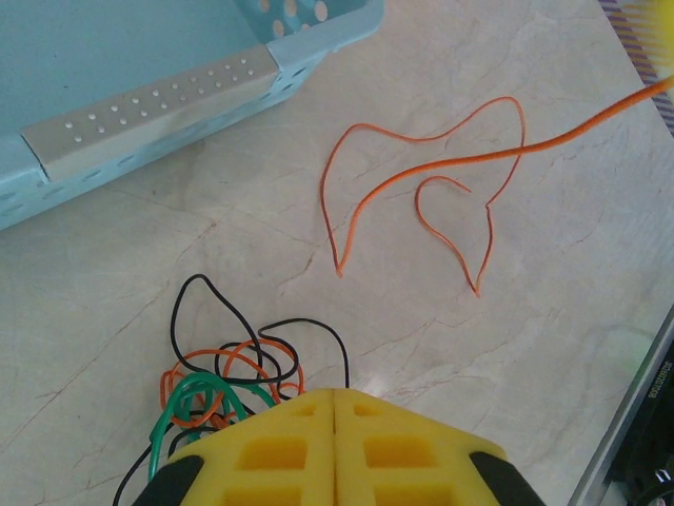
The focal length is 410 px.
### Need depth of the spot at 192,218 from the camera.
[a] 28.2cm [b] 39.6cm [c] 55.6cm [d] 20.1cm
d

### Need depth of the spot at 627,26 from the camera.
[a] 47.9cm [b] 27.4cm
a

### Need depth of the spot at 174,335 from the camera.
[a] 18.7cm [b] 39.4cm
a

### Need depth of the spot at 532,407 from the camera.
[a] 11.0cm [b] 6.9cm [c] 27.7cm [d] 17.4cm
c

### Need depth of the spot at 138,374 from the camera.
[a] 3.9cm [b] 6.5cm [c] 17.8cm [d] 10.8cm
c

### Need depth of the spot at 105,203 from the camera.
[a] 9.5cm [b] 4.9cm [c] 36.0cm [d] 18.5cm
d

